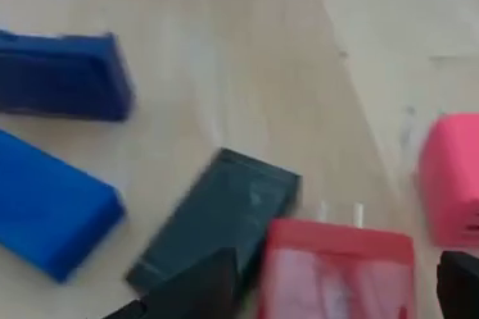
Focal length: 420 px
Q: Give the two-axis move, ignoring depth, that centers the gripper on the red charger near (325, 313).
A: 0.2 cm to the left, 1.2 cm down.
